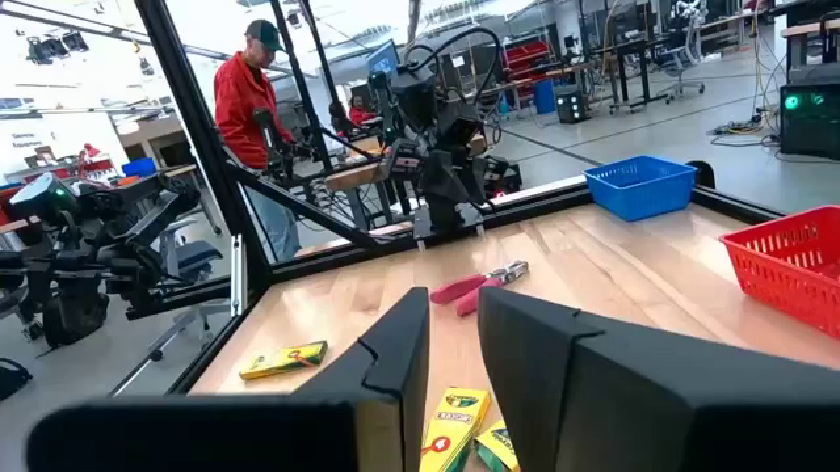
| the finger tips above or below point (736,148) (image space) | below |
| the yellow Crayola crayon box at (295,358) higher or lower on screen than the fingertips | lower |
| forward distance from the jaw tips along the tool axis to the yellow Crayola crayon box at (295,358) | 31.4cm |
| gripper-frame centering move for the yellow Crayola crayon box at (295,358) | left: 15.5cm, down: 25.1cm |
